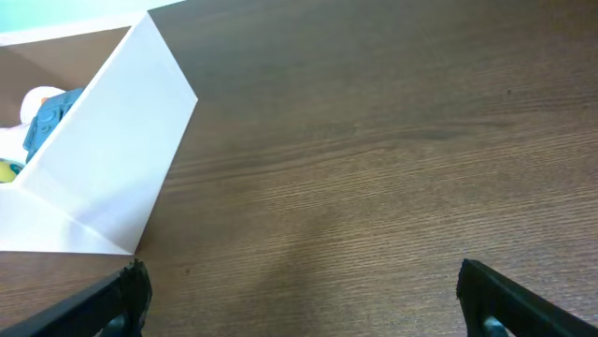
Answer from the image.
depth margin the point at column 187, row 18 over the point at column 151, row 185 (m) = 0.225
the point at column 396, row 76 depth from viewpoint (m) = 0.311
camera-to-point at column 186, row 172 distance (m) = 0.283
